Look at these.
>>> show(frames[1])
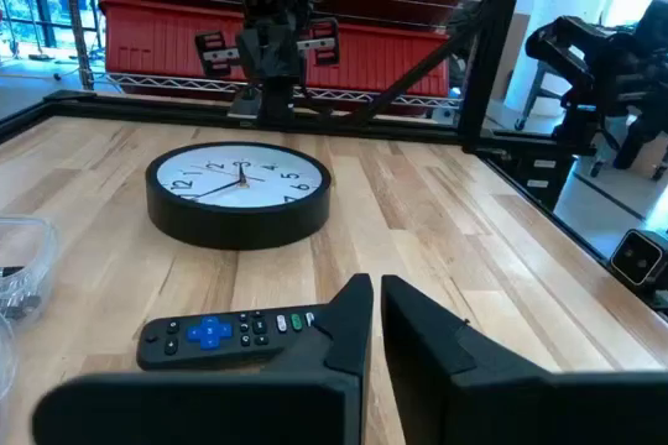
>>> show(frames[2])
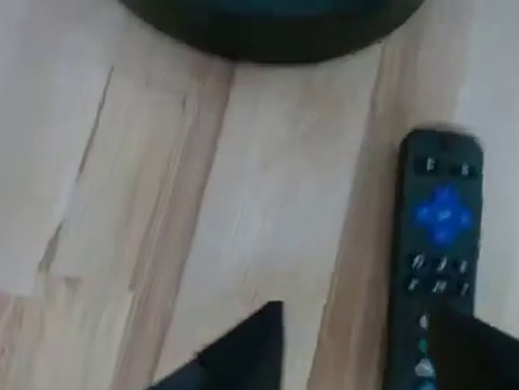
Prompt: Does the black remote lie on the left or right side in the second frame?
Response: right

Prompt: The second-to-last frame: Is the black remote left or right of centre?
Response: left

